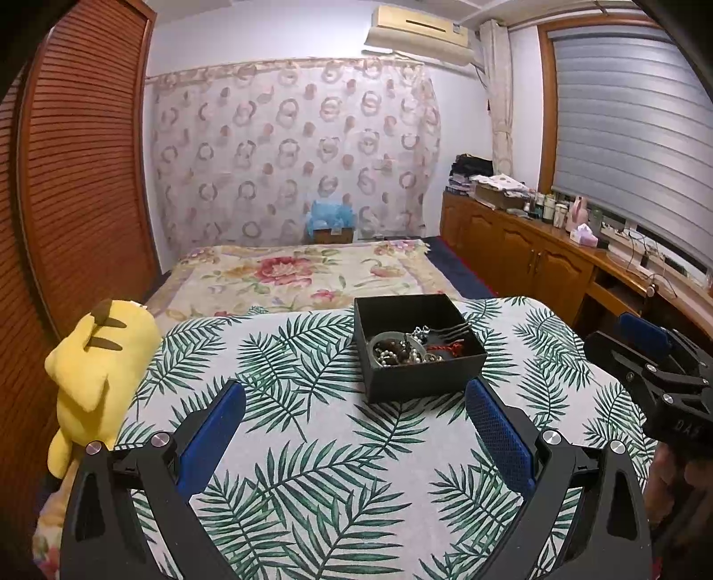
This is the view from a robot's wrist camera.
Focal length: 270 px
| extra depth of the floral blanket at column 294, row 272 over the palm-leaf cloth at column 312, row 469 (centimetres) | 98.3 |
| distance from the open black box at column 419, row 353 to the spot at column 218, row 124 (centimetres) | 213.5 |
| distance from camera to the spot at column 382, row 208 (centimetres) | 214.3 |
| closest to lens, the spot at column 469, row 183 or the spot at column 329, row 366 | spot at column 329, row 366 |
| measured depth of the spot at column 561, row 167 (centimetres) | 135.9 |
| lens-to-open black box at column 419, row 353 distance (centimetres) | 31.5 |
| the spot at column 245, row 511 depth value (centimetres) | 16.6 |
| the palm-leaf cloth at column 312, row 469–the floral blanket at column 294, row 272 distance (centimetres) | 104.9 |
